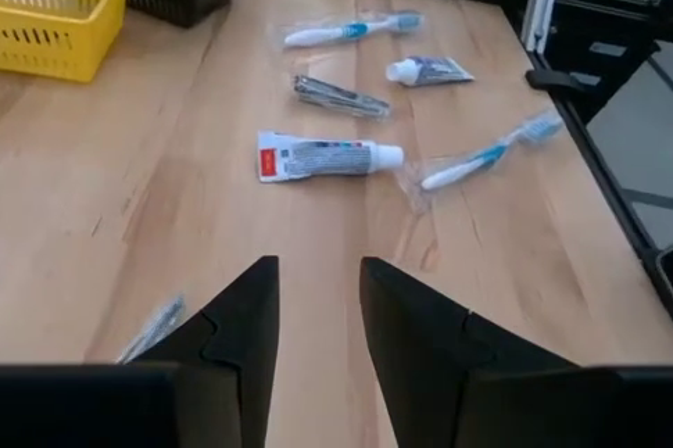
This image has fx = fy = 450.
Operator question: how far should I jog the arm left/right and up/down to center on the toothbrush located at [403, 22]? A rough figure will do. Right by 114 mm, up by 72 mm
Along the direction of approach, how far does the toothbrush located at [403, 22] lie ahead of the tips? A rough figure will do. 400 mm
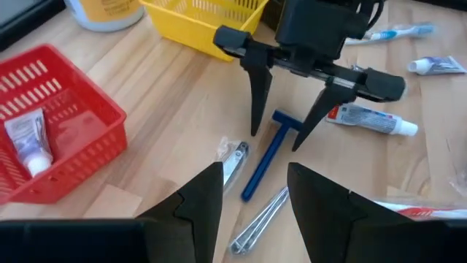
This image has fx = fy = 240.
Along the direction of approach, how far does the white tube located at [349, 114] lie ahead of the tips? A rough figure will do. 179 mm
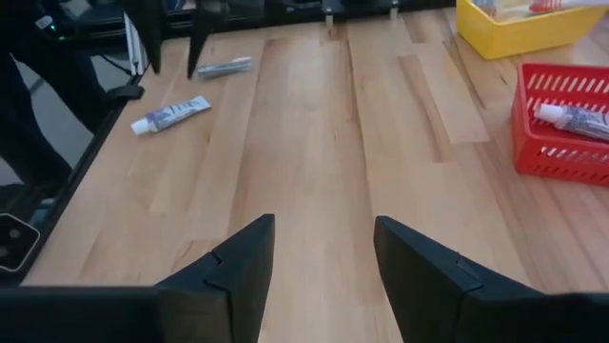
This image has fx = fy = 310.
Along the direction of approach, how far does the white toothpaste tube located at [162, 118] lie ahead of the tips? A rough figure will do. 296 mm
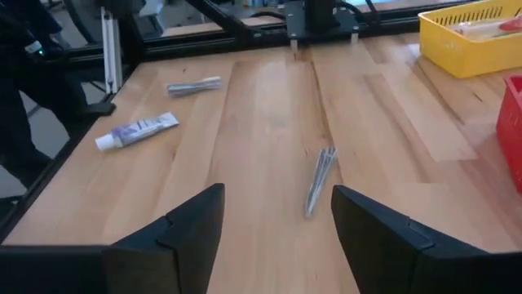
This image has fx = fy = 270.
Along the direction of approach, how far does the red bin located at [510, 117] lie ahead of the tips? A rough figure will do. 139 mm
